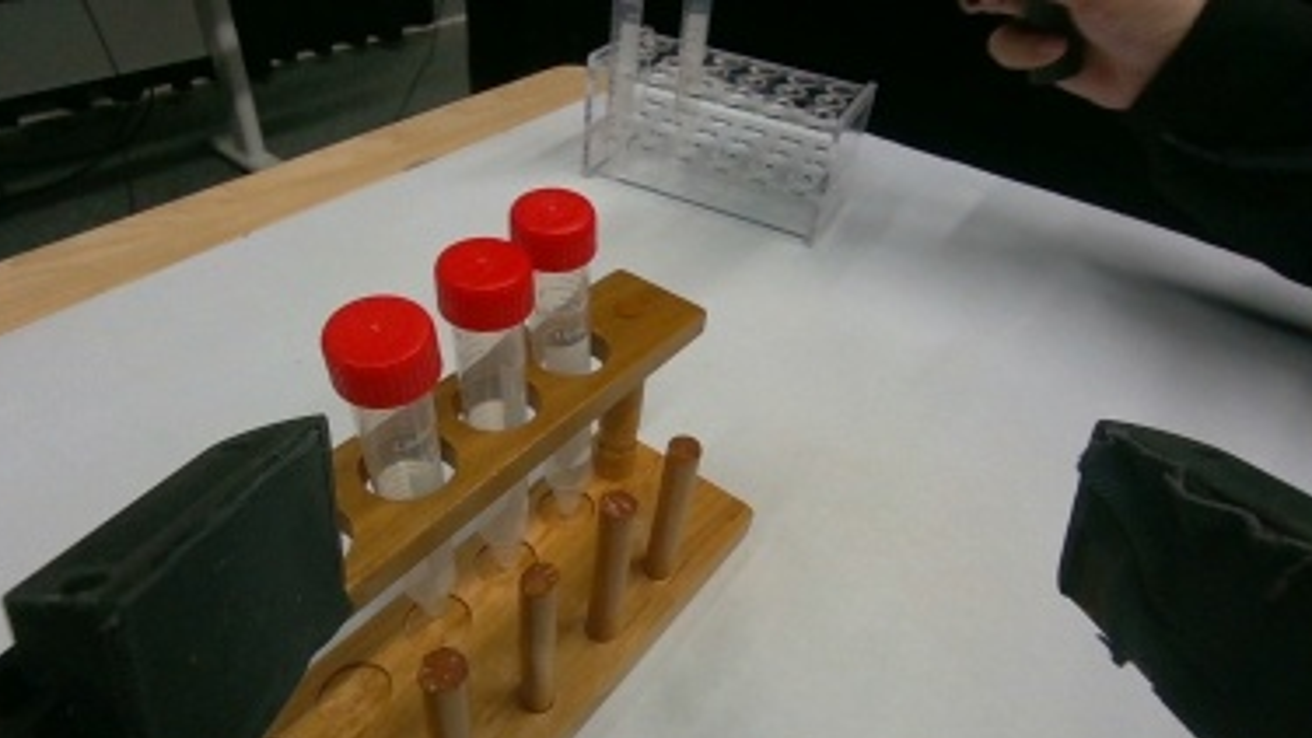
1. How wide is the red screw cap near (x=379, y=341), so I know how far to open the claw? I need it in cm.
2.0 cm
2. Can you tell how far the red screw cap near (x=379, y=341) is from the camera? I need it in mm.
139 mm
